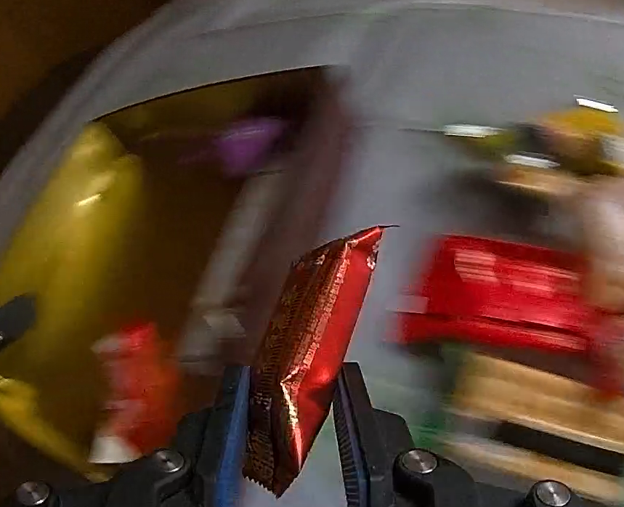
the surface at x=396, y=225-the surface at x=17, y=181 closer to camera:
surface at x=396, y=225
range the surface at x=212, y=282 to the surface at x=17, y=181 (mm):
480
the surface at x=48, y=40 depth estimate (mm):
884
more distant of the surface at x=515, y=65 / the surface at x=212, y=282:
surface at x=515, y=65
